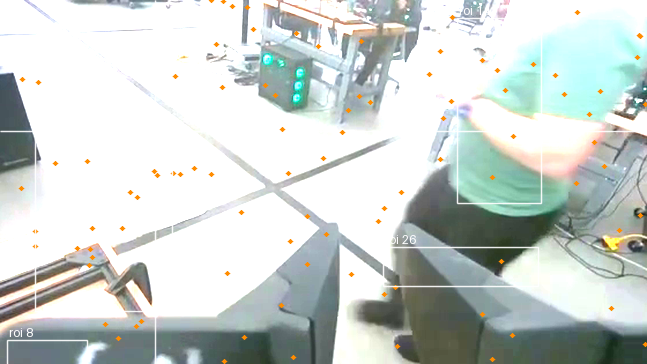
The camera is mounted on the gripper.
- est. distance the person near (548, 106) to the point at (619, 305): 2.0 metres.
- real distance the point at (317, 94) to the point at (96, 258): 3.5 metres.
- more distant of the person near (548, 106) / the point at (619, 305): The point at (619, 305).
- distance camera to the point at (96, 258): 0.7 metres.
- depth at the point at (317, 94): 4.0 metres.
